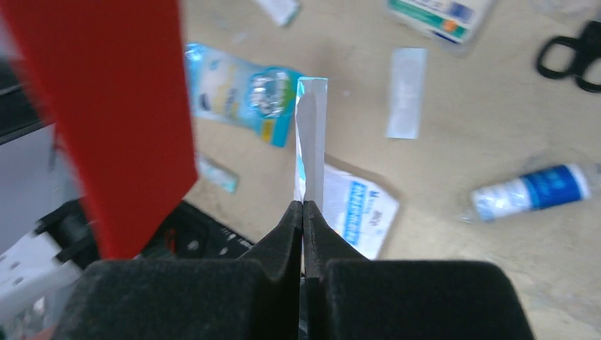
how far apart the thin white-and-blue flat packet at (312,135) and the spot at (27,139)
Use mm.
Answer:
That's roughly 649 mm.
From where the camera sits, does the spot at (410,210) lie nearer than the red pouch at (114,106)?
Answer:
no
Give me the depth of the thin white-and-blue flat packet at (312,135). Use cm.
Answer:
About 14.9 cm from the camera.
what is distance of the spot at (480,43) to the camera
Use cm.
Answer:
It's 27.6 cm away.
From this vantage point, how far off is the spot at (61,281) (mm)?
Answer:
It's 349 mm away.
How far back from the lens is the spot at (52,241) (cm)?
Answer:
Its depth is about 34.8 cm.
